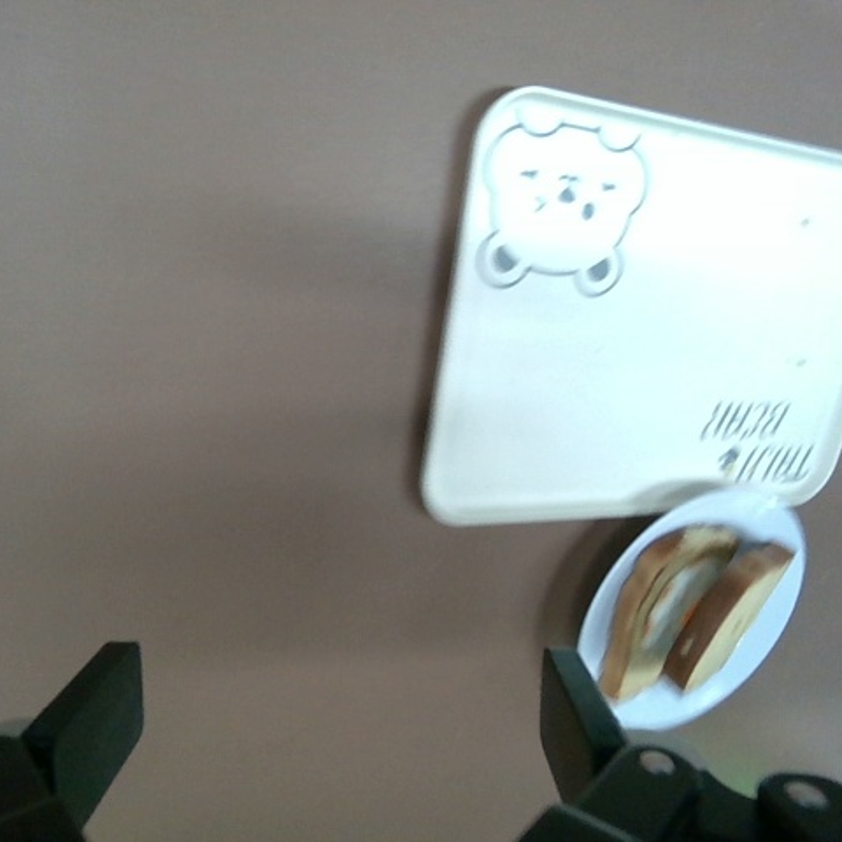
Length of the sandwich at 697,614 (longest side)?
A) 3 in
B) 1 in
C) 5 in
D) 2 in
C)

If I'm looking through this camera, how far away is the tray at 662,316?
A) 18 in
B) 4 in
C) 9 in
A)

